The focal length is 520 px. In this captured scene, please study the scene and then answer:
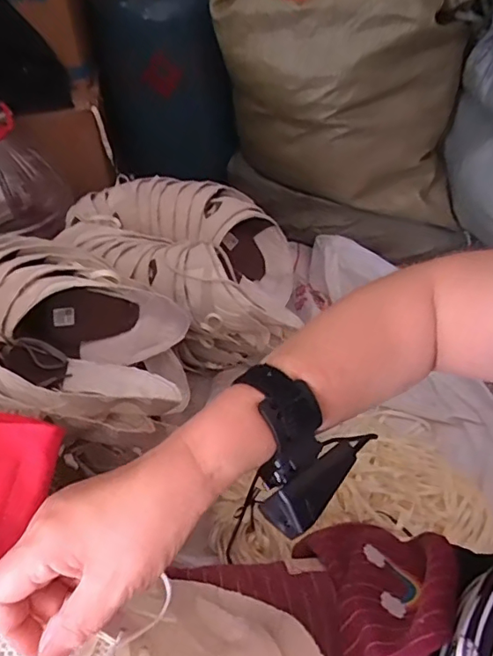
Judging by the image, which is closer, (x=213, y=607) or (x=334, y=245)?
(x=213, y=607)

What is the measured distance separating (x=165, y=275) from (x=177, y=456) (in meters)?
0.556

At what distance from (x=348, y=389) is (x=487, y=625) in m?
0.152

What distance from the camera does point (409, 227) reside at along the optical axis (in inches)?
47.03

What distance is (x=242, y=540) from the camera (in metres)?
0.728

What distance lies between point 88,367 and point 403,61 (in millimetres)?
864

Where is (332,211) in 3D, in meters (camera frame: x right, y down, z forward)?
(0.191, -0.260, 1.166)

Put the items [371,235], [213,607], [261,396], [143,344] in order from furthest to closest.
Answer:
[371,235]
[143,344]
[213,607]
[261,396]

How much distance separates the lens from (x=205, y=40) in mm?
958

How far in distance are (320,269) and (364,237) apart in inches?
6.68

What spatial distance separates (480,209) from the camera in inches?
41.69

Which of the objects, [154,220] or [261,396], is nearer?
[261,396]

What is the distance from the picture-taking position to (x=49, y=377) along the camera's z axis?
0.629 metres

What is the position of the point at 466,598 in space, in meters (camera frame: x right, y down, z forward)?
(0.156, 0.193, 0.367)

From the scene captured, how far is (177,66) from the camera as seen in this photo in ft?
3.387

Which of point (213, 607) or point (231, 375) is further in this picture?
point (231, 375)

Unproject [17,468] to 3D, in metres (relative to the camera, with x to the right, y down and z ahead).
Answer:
(-0.178, 0.109, 0.395)

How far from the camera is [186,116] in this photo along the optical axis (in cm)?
112.1

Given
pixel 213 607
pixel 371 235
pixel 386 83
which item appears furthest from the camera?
pixel 371 235

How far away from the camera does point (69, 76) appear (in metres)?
0.993

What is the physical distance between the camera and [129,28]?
3.289 feet

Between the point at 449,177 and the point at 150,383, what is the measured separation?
93.3 cm

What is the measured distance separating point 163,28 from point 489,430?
0.925 m
